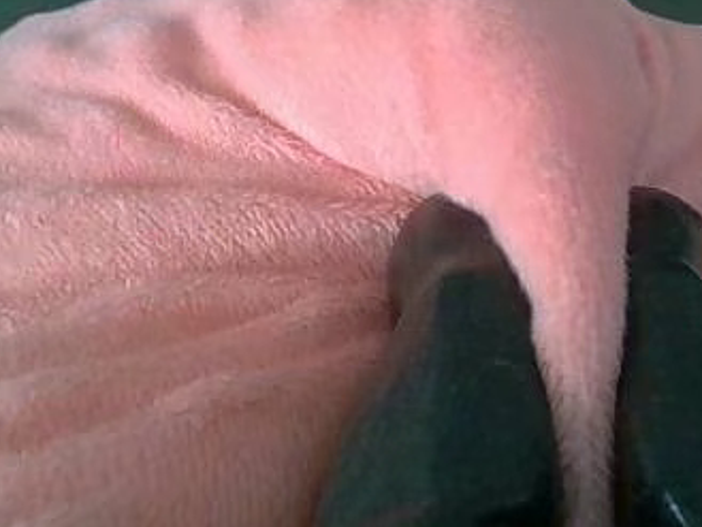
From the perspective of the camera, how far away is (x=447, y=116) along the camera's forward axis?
0.308 ft

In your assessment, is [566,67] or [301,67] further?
[301,67]

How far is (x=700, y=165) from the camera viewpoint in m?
0.106

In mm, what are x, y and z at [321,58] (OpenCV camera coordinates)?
(-4, -26, 111)

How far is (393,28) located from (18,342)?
2.13 inches

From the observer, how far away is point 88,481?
76 mm

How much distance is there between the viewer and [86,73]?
12.5 cm

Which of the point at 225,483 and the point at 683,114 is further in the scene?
the point at 683,114

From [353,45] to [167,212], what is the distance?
3.0cm

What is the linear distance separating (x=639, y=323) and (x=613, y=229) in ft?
0.034

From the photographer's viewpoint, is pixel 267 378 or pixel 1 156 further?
pixel 1 156

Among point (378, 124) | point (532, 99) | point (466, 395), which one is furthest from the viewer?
point (378, 124)

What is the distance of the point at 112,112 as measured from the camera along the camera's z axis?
11.9 centimetres

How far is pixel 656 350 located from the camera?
6.2 cm

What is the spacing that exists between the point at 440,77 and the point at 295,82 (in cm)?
2.3

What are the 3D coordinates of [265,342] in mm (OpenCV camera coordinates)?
(-9, 8, 94)

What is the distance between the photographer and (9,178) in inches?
4.54

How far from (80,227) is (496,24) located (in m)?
0.054

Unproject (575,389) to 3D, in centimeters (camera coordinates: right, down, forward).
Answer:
(1.7, 0.9, 6.3)

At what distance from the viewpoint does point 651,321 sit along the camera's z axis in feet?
0.211

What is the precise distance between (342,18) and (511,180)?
4.3cm

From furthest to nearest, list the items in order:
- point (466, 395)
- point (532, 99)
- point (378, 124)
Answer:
point (378, 124) > point (532, 99) > point (466, 395)

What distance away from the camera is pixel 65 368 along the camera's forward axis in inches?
3.51
